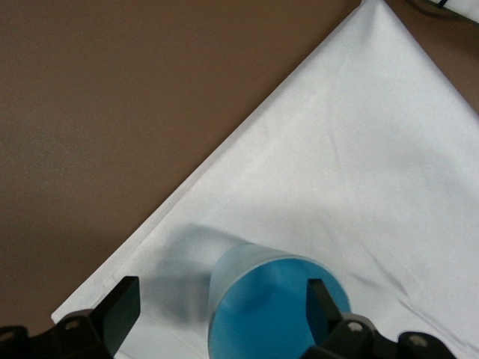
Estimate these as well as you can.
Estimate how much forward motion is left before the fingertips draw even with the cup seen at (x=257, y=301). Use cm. ~5.2 centimeters.
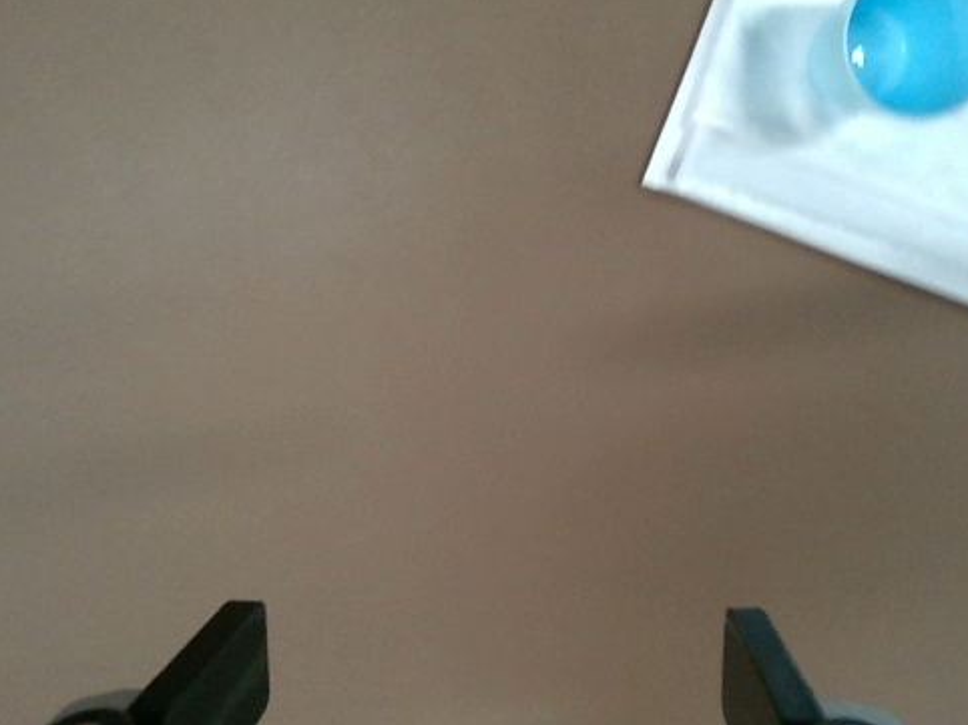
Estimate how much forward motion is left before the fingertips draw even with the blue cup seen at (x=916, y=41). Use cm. ~26.9 centimeters.
